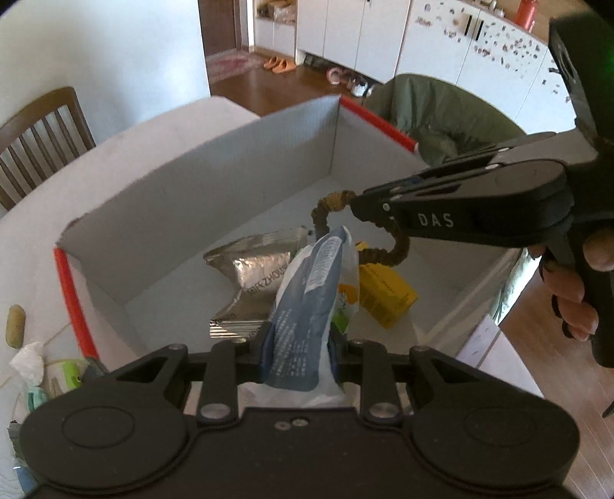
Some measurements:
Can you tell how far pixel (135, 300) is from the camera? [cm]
24.0 centimetres
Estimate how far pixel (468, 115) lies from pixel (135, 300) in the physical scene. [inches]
25.3 inches
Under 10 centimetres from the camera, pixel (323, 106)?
No
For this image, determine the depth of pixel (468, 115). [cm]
45.7 centimetres
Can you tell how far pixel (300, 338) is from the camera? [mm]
118 millimetres
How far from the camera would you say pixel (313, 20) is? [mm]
1634 millimetres
